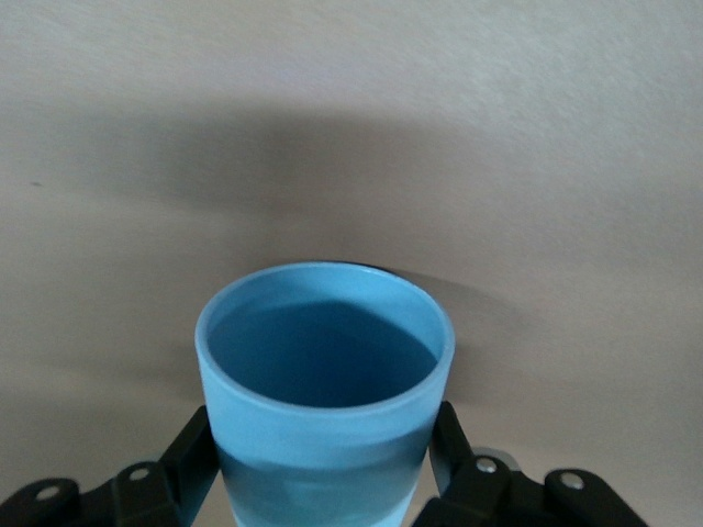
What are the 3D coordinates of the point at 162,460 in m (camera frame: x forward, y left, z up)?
(0.118, 0.054, -0.055)

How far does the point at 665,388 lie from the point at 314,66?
0.592 feet

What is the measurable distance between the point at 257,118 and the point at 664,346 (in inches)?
6.83

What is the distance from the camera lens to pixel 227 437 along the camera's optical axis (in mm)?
120

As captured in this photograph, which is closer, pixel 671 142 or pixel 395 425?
pixel 395 425

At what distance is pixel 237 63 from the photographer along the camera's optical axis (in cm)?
14.0

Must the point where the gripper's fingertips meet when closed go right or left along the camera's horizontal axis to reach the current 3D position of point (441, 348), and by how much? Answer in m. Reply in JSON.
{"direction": "right", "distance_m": 0.039}

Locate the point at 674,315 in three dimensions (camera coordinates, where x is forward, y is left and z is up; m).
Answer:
(0.157, -0.119, -0.019)

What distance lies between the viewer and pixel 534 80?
134 millimetres

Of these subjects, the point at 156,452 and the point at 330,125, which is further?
the point at 156,452

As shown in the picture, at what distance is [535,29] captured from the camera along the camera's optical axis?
12.9 cm

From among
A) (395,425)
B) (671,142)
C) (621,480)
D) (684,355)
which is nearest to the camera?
(395,425)

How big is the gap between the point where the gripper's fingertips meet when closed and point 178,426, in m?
0.081

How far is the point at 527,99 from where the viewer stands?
136 millimetres

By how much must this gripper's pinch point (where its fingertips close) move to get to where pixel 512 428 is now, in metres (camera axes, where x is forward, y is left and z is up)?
(0.018, -0.079, -0.011)

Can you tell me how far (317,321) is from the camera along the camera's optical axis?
0.166m

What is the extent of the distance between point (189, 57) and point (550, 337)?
16.5cm

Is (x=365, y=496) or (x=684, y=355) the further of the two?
(x=684, y=355)

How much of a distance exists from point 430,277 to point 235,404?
84 millimetres

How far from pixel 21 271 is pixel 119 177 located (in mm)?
65

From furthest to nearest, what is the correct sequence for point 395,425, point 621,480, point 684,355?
point 621,480 > point 684,355 > point 395,425

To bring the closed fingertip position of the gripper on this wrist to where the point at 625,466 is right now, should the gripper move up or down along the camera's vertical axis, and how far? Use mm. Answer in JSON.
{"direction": "down", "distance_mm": 28}

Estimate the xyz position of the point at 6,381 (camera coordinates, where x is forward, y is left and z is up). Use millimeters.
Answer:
(198, 164, -55)

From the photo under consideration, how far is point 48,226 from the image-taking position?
0.549ft

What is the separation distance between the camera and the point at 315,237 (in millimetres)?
159

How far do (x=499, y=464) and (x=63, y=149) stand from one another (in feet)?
0.589

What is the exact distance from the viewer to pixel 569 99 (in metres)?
0.135
